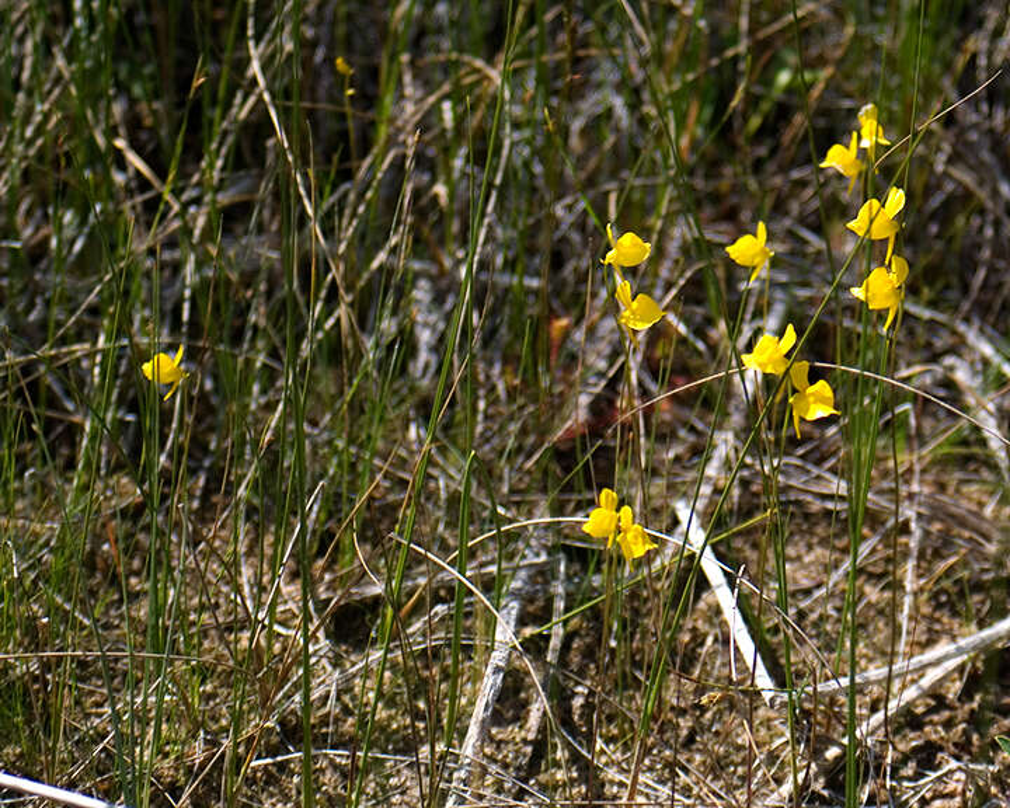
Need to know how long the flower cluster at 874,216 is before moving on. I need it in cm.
Approximately 7.4 cm.
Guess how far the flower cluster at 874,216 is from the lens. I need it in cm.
Approximately 56.2 cm.
